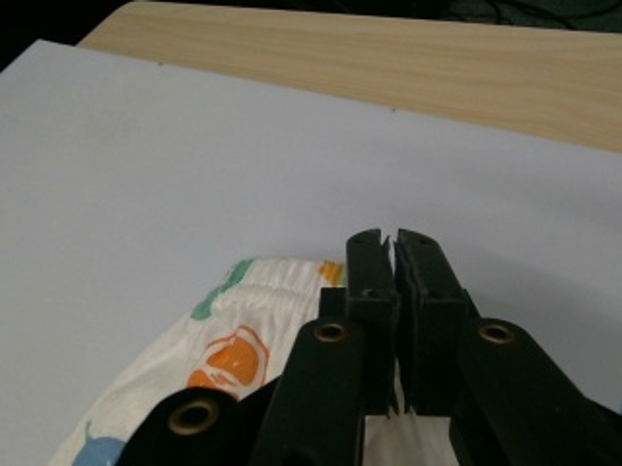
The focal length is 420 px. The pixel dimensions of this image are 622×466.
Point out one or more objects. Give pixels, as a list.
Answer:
- cloth (226,340)

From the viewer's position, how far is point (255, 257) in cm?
18.9

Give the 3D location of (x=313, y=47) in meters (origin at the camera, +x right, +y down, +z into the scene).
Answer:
(0.003, -0.133, 0.303)

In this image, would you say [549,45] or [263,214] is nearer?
[263,214]

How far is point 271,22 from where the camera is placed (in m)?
0.34

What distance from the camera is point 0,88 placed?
16.02 inches

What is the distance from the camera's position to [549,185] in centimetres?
15.4

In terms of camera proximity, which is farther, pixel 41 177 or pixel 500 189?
pixel 41 177

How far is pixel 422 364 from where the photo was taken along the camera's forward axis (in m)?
0.08

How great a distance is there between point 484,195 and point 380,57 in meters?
0.15

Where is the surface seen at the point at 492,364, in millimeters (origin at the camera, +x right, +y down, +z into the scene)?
(28, 20, 62)

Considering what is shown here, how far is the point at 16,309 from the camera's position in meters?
0.23

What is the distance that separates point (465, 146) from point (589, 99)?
0.07 metres

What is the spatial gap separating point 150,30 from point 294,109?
268 millimetres

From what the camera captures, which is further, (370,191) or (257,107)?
(257,107)

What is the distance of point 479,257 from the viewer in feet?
0.49

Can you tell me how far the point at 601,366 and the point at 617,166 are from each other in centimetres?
7.7

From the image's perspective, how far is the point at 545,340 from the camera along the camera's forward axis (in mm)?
127
